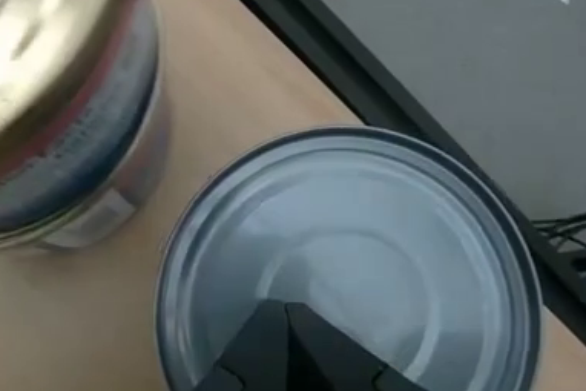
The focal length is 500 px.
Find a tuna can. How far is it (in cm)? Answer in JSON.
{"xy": [347, 224], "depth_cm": 10.4}
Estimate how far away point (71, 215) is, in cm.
11.0
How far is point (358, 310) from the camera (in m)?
0.102
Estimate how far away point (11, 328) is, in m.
0.134
